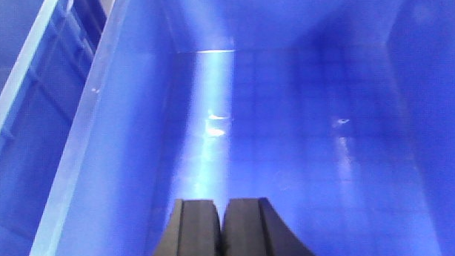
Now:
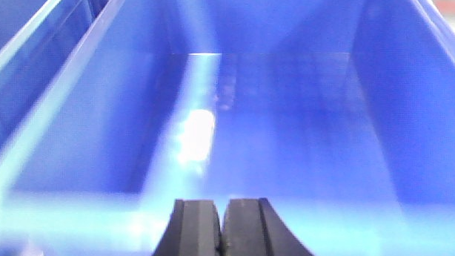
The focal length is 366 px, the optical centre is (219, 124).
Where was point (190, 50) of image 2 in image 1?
[198, 48]
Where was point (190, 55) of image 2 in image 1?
[199, 53]
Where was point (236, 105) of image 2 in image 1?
[254, 128]
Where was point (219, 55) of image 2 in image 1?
[232, 52]
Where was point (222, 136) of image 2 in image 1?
[241, 174]
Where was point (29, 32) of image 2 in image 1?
[11, 102]
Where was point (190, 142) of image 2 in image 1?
[206, 183]
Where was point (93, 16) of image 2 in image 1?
[82, 27]
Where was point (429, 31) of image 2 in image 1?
out of view
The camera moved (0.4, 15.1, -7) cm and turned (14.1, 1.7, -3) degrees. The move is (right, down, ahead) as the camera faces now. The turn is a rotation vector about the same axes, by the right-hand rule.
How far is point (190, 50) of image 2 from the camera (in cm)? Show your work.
Same point in image 1: (198, 48)
Lens distortion: small
Without the rotation = (198, 48) rotated by (-14.1, -1.7, 3) degrees = (189, 138)
Shift in y = 138 − 50 = 88 px
Pixels from centre = 138 − 124 = 14 px
Depth = (focal length × move down − pixels from centre × move ahead) / shift = (366 × 15.1 − 14 × (-7)) / 88 = (5526.6 − (-98)) / 88 = 5624.6 / 88 = 63.9 cm
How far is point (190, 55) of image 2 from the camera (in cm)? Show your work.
Same point in image 1: (199, 53)
Lens distortion: small
Without the rotation = (199, 53) rotated by (-14.1, -1.7, 3) degrees = (190, 143)
Shift in y = 143 − 55 = 88 px
Pixels from centre = 143 − 124 = 19 px
Depth = (focal length × move down − pixels from centre × move ahead) / shift = (366 × 15.1 − 19 × (-7)) / 88 = (5526.6 − (-133)) / 88 = 5659.6 / 88 = 64.3 cm
